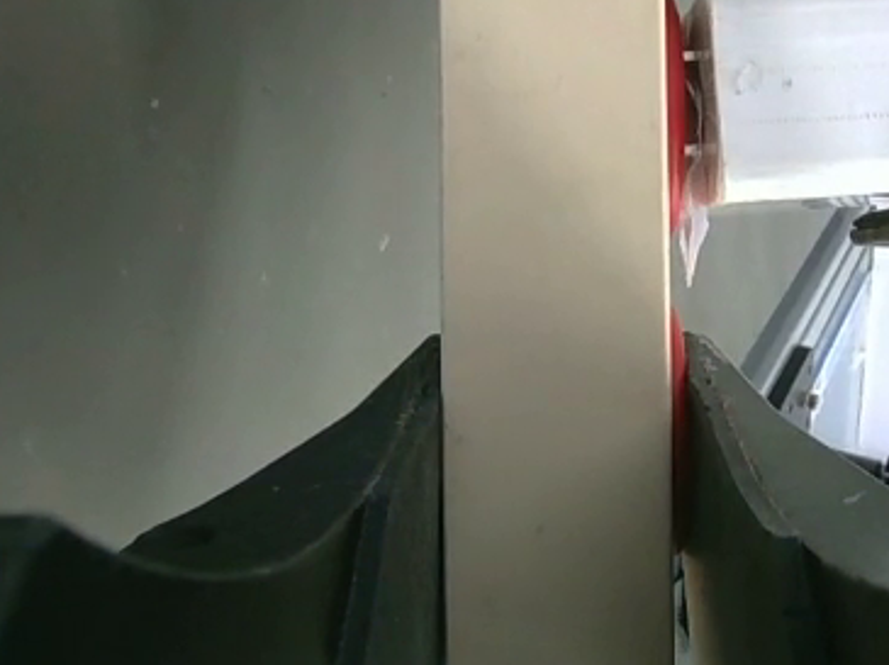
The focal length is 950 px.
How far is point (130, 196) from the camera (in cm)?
14.6
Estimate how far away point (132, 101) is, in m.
0.143
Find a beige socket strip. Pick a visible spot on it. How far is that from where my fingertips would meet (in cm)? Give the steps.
Where the fingertips would meet: pixel (566, 355), depth ≈ 14.9 cm
Beige socket strip: pixel (544, 13), depth ≈ 11.2 cm
Forward = object depth - fingertip depth = 11.2 - 14.9 = -3.7 cm
Right of the fingertips ≈ -0.3 cm
Down from the fingertips ≈ -4.5 cm
Straight-line distance = sqrt(forward^2 + right^2 + down^2) = sqrt((-3.7)^2 + (-0.3)^2 + (-4.5)^2) = 5.8 cm
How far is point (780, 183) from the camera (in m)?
0.116
